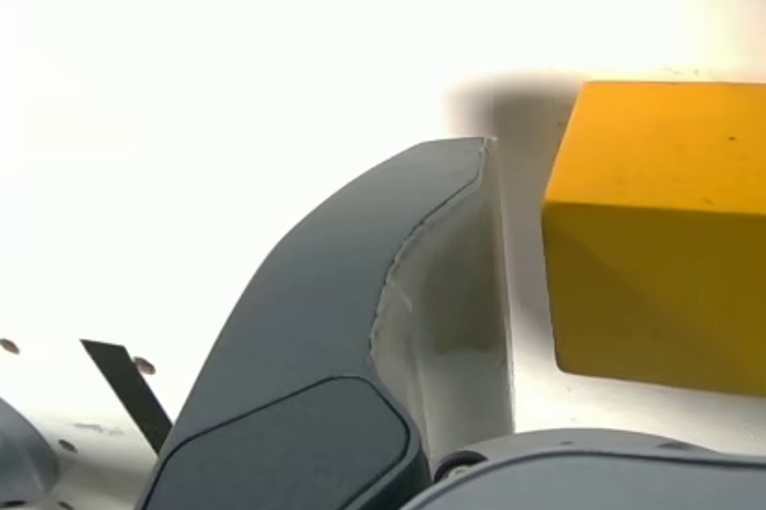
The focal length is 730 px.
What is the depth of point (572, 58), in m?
0.140
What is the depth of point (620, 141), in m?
0.118
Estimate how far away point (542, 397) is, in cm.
20.7
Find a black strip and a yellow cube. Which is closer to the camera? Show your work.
Black strip: pixel (112, 358), depth ≈ 26.1 cm
Yellow cube: pixel (676, 206), depth ≈ 10.1 cm
Comparison: 10.1 < 26.1
Answer: yellow cube
